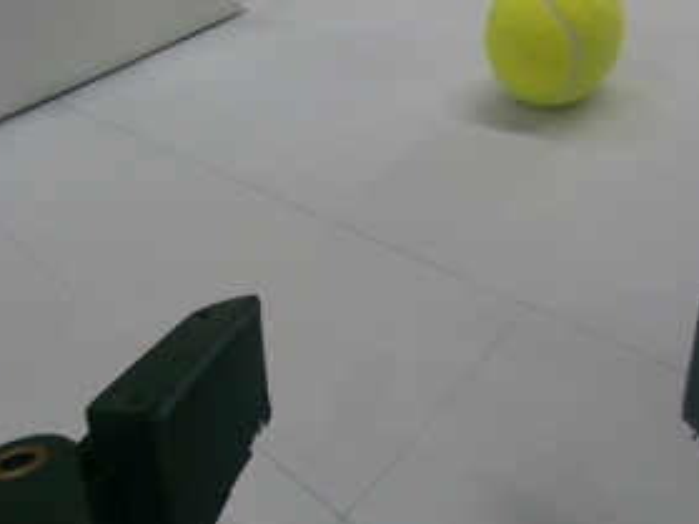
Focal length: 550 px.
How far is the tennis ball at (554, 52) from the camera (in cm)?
25.8
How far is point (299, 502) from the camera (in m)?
0.150
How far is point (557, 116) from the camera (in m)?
0.278
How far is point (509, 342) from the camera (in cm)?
18.0
